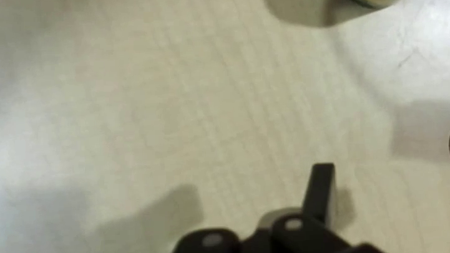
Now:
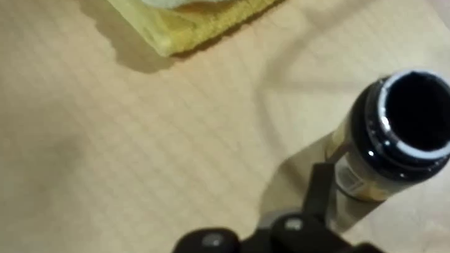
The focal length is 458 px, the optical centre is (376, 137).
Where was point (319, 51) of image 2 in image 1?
out of view
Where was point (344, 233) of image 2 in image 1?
[333, 27]
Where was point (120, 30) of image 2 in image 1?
out of view
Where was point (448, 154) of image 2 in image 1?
out of view
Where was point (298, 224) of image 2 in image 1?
on the gripper
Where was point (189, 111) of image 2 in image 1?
out of view
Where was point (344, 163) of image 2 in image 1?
out of view
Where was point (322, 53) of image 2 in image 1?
out of view
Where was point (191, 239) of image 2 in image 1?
on the gripper
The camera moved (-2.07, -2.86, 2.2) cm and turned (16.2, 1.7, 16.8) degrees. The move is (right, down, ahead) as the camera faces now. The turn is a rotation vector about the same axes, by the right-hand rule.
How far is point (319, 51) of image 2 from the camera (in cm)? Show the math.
Same point in image 1: out of view, so can't triangulate
Depth by eye ~ 26.1 cm
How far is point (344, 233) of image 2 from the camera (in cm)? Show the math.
Same point in image 1: (333, 27)
Lens distortion: small
With the camera's turn undone = (333, 27) rotated by (-16.2, -1.7, -16.8) degrees = (310, 175)
Shift in y = 175 - 233 = -58 px
Pixels from centre = 175 - 137 = 38 px
Depth = (focal length * move down - pixels from centre * move ahead) / shift = (458 * (-2.86) - 38 * 2.2) / (-58) = (-1309.88 - 83.6) / (-58) = -1393.48 / (-58) = 24.0 cm
